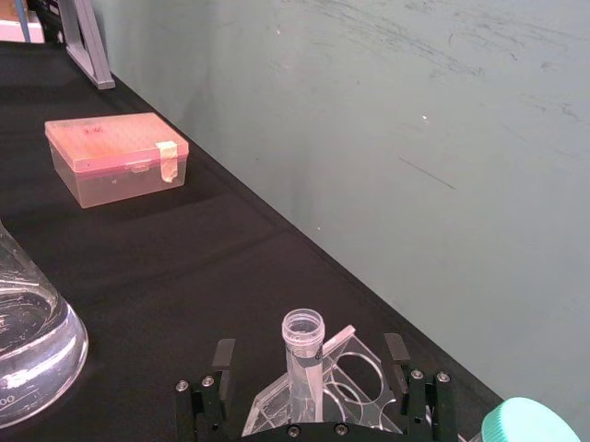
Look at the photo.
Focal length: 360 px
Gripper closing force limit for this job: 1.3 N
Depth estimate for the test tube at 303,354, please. 0.154 m.
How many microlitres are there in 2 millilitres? There are 2,000 microlitres in 2 millilitres.
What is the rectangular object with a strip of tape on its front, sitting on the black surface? It is a lidded plastic storage box.
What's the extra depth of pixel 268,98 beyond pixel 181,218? 0.480 m.
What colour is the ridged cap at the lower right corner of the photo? Mint green
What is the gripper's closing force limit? 1.3 N
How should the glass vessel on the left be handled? Grip it firmly, keep it upright and move it slowly, since it is breakable and could spill.
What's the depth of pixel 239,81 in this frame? 0.915 m.
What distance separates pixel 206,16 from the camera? 0.921 m.
